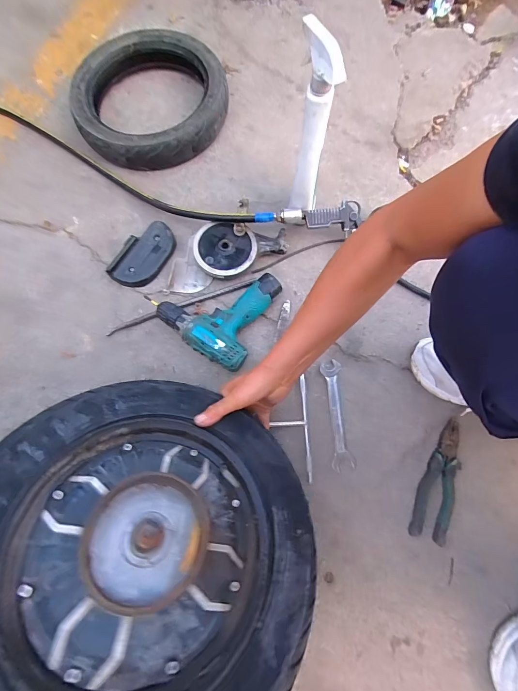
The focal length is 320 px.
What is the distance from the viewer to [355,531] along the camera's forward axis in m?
0.509

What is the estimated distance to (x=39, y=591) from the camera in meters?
0.287

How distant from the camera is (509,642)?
0.444 metres

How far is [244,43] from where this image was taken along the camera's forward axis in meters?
0.768

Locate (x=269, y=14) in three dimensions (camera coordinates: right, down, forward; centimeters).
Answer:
(2.8, -85.1, 81.6)

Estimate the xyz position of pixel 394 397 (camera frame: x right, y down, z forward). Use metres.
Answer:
(0.243, 0.093, 0.566)

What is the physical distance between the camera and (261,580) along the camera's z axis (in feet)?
1.128

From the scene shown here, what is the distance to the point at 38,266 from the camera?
650mm

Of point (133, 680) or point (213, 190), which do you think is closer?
point (133, 680)

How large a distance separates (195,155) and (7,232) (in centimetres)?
42.6

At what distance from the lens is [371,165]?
70.0 cm

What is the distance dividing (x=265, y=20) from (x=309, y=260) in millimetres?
689

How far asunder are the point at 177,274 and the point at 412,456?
0.542 m

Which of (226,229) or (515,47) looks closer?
(226,229)

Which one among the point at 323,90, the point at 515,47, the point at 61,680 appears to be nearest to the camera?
the point at 61,680

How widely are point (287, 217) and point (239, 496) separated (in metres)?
0.484

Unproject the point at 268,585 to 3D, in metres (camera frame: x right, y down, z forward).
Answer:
(0.010, 0.257, 0.341)

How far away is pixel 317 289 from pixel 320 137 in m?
0.274

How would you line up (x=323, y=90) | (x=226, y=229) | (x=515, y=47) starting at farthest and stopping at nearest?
(x=515, y=47) → (x=226, y=229) → (x=323, y=90)

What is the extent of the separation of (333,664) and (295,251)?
685mm

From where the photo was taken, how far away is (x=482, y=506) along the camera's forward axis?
0.518 meters

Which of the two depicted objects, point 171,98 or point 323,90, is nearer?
point 323,90

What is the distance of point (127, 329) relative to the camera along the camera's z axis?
610 millimetres
